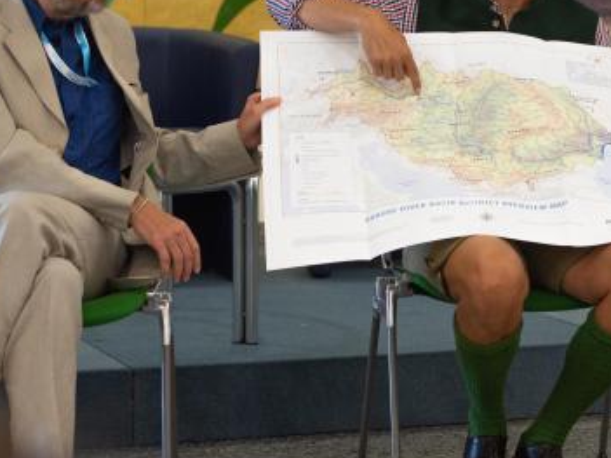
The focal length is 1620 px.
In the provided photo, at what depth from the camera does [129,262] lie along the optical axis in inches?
128

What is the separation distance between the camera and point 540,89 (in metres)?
3.32

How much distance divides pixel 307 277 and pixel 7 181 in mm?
2381

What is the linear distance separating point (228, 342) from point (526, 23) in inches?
48.0

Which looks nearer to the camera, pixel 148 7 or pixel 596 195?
pixel 596 195

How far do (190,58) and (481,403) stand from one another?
8.09 ft

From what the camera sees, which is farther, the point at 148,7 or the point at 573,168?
the point at 148,7

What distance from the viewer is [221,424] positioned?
3.88 m

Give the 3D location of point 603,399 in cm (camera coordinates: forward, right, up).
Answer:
(393, 73, -42)

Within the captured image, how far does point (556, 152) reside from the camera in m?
3.31

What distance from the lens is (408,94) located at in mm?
3331

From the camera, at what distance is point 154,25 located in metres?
6.36

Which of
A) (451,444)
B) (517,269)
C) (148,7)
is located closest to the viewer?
(517,269)

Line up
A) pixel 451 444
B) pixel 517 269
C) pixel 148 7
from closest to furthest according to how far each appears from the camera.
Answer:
pixel 517 269 → pixel 451 444 → pixel 148 7

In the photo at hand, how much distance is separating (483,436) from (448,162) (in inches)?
22.0

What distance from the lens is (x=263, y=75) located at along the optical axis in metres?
3.27

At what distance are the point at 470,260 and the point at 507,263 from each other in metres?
0.07

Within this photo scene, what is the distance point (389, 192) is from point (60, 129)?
2.18ft

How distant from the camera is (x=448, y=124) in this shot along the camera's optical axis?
10.9 ft

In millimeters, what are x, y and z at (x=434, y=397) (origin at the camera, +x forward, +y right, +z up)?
(4032, 321, -421)

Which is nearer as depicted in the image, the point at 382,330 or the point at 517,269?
the point at 517,269

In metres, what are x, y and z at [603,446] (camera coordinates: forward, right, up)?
(3.77, 0.70, -0.51)

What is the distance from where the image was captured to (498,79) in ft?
10.9
